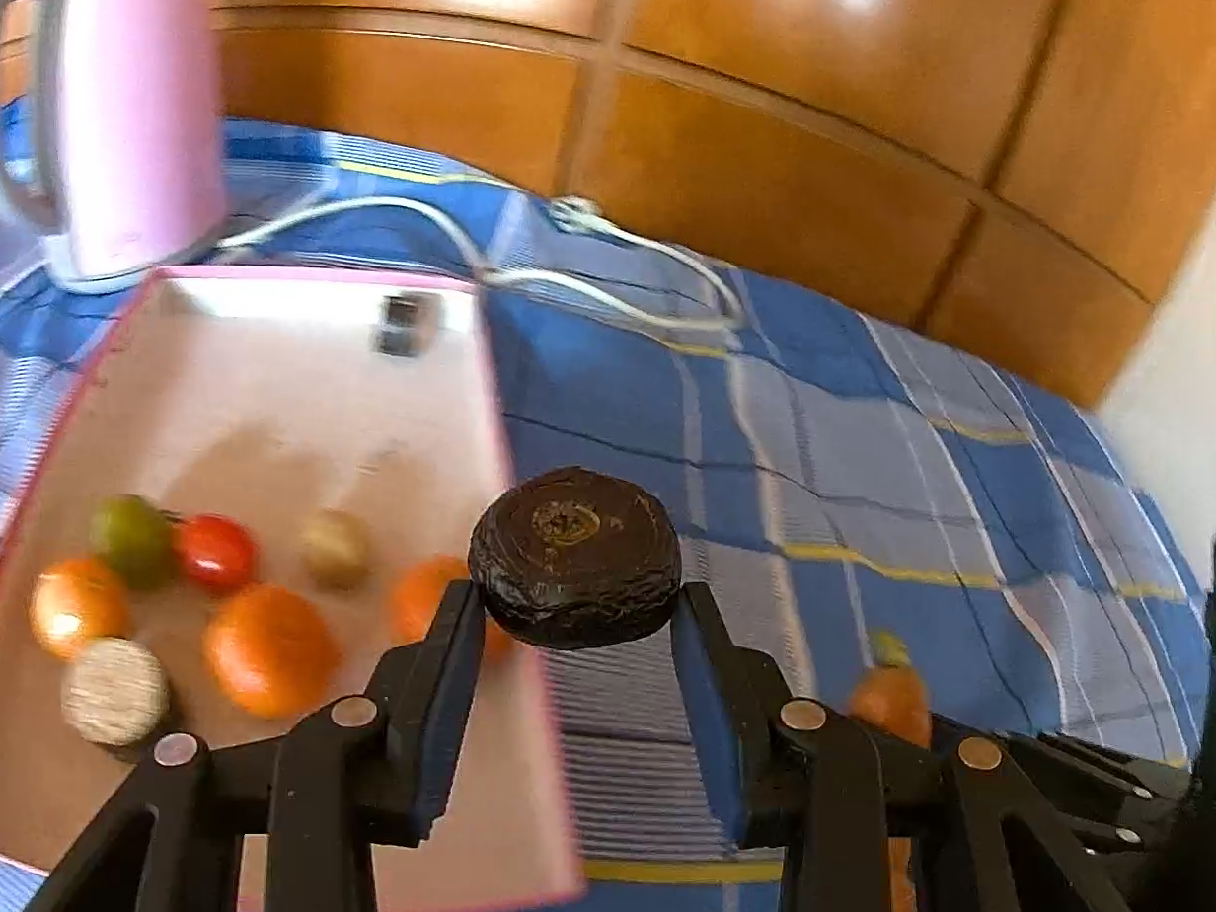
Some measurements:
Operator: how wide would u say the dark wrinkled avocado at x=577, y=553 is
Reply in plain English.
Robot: 1.6 inches, roughly.
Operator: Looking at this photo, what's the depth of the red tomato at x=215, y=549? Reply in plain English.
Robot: Roughly 6.9 inches.
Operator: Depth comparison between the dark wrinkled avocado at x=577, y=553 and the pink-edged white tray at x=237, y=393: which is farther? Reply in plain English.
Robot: It would be the pink-edged white tray.
